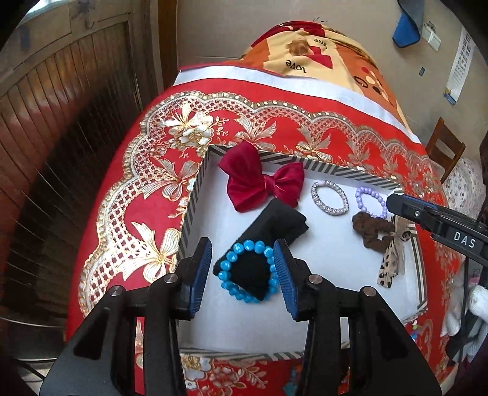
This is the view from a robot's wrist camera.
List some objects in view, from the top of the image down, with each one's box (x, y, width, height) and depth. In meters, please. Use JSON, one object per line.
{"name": "red floral tablecloth", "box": [67, 66, 393, 330], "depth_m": 0.190}
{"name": "red hair bow", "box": [218, 141, 86, 71], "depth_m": 0.219}
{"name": "white shallow box", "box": [178, 145, 249, 214], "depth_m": 0.152}
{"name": "gray braided bracelet", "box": [310, 180, 39, 36], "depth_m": 0.229}
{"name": "purple bead bracelet", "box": [355, 187, 33, 32], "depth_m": 0.257}
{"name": "black folded cloth", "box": [213, 198, 95, 103], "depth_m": 0.158}
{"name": "brown scrunchie", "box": [352, 212, 43, 41], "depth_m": 0.202}
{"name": "leopard print ribbon", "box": [377, 216, 34, 72], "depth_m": 0.178}
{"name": "blue bead bracelet", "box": [217, 240, 62, 63], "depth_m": 0.158}

